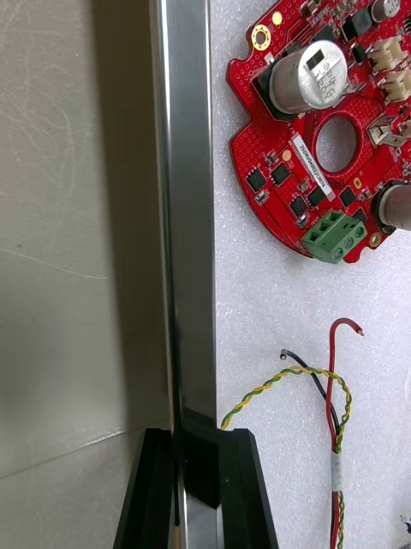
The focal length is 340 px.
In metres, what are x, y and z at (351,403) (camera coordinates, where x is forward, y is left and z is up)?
(0.173, -0.079, -0.066)

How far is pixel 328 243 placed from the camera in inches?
4.82

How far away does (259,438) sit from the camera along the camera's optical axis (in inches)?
5.75

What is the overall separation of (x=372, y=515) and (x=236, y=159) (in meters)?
0.235

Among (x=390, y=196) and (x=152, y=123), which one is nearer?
(x=152, y=123)

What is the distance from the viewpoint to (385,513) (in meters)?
0.218

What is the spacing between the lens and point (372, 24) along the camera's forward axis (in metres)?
0.118

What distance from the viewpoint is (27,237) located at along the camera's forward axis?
8.8 centimetres

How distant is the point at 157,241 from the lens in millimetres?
106

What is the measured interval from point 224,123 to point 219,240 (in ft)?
0.122

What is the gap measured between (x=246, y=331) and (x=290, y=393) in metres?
0.043

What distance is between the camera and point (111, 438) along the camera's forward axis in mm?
113

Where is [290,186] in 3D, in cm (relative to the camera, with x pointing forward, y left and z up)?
(12.0, -3.3, 3.1)

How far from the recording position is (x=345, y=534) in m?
0.200

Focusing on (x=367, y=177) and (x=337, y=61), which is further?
(x=367, y=177)

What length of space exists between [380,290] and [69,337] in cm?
14.4

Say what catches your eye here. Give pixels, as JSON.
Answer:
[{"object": "metal tray", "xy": [185, 214]}]

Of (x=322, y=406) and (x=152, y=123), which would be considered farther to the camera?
(x=322, y=406)
